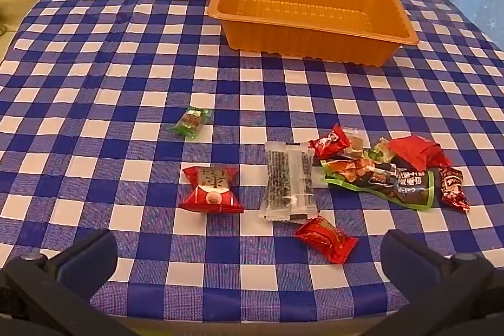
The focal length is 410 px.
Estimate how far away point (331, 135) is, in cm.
40.5
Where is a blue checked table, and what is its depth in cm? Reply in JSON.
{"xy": [163, 52], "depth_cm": 53.7}
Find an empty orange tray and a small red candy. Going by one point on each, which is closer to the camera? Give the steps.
Empty orange tray: pixel (309, 8), depth: about 64.8 cm
Small red candy: pixel (326, 239), depth: about 32.3 cm
Depths: 32.3 < 64.8
Answer: small red candy
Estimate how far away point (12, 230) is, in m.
0.316
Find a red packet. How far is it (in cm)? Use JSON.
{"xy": [213, 191], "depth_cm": 33.3}
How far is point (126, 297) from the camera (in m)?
0.278
